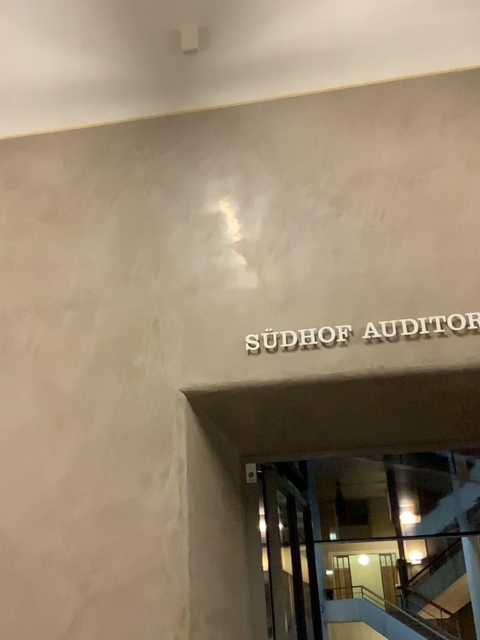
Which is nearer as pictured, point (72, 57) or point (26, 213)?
point (26, 213)

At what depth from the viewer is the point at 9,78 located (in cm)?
410

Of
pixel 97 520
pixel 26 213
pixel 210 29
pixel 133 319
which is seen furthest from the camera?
pixel 210 29

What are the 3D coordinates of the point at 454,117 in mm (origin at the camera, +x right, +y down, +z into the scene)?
(1014, -956, 3576)

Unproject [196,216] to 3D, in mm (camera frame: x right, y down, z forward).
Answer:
(-208, -494, 3590)

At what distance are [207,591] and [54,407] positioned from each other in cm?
102

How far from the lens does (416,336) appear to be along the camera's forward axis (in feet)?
10.5

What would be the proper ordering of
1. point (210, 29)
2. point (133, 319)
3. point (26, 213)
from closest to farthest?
1. point (133, 319)
2. point (26, 213)
3. point (210, 29)

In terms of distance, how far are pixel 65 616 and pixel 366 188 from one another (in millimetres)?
2256

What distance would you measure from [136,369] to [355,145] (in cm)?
148

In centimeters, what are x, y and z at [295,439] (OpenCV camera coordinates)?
(26, 57, 361)

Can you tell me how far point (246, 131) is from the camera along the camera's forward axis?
3729 mm

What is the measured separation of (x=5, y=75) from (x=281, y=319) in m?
2.15

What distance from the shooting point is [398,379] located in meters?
3.21

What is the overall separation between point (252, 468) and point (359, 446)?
0.52 meters

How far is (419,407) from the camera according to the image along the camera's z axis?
3.38 meters

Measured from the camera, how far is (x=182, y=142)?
3764 mm

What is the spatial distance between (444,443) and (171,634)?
1.57 metres

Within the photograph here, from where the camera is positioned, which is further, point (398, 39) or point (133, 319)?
point (398, 39)

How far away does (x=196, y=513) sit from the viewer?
10.7 feet

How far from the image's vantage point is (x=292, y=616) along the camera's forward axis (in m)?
3.68

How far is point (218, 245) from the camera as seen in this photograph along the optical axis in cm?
352
